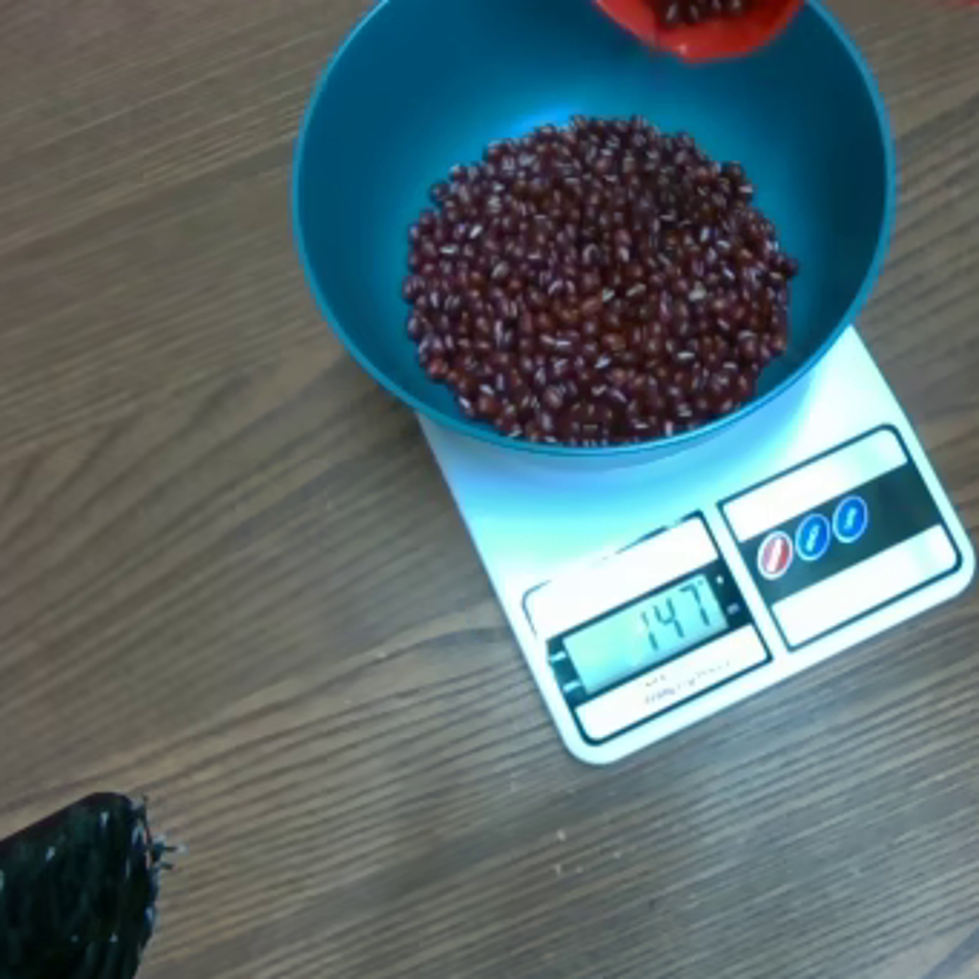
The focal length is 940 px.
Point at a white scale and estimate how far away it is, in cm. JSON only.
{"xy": [701, 564], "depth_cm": 31.4}
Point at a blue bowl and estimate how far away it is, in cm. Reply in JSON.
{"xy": [452, 73], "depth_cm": 30.4}
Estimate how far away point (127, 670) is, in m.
0.33
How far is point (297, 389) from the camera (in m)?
0.36
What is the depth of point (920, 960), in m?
0.30
